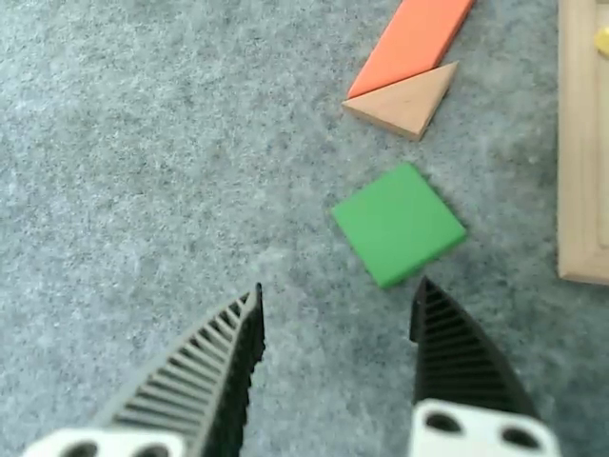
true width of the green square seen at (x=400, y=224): 0.035 meters
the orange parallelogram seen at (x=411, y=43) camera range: 0.163 meters
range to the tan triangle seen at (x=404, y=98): 0.161 meters
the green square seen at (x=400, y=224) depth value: 0.149 meters
